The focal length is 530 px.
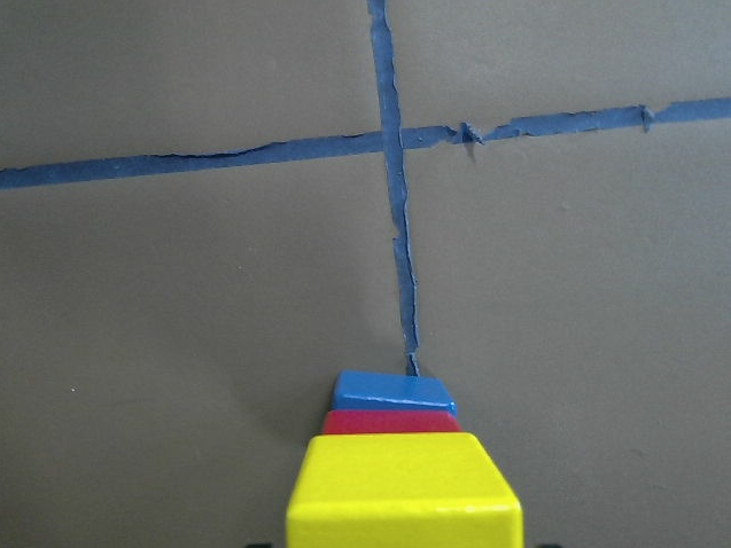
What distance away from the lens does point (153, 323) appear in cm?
26.1

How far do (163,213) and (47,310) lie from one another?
7.4 centimetres

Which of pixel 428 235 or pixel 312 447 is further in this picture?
pixel 428 235

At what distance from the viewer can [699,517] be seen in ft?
0.868

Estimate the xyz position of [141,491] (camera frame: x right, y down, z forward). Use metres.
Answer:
(-0.110, 0.107, 0.261)

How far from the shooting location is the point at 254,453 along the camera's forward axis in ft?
0.858

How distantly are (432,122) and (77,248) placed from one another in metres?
0.184

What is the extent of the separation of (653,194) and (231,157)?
0.208 metres

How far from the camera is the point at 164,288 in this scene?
0.261 meters

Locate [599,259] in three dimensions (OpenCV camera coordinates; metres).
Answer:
(0.115, -0.007, 0.263)

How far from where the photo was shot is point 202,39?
26.0 centimetres

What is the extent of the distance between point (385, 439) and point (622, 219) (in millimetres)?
173

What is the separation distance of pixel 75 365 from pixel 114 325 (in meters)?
0.027

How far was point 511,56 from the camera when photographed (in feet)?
0.860

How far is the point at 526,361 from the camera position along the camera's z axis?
0.263 m

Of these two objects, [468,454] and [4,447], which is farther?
[4,447]

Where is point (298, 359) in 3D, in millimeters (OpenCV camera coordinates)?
(-33, 42, 262)

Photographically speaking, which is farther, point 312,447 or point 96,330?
point 96,330

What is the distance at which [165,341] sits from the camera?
26.1cm

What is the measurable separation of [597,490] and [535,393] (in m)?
0.057

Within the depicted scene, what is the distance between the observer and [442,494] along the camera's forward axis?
134mm
